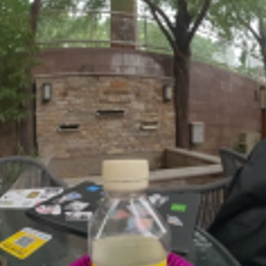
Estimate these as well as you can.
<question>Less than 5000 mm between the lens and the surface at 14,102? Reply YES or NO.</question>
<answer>YES</answer>
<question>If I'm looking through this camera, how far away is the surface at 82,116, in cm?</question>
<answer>roughly 262.4 cm</answer>
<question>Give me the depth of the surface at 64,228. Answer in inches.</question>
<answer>roughly 14.5 in</answer>
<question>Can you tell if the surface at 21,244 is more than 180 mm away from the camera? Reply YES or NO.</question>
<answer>YES</answer>
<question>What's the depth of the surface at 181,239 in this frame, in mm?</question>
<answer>roughly 304 mm</answer>
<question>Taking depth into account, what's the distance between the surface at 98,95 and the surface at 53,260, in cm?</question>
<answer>roughly 253.5 cm</answer>
